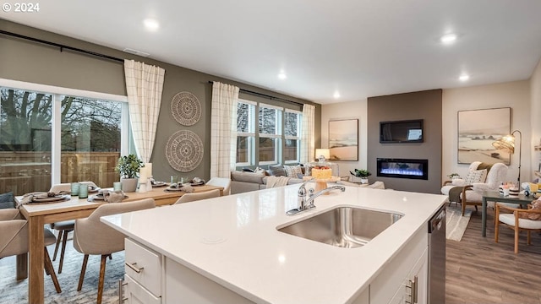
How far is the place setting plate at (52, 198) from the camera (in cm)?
230.7
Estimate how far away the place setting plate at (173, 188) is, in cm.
299.8
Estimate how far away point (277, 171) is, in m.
6.12
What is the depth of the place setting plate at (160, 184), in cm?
330.7
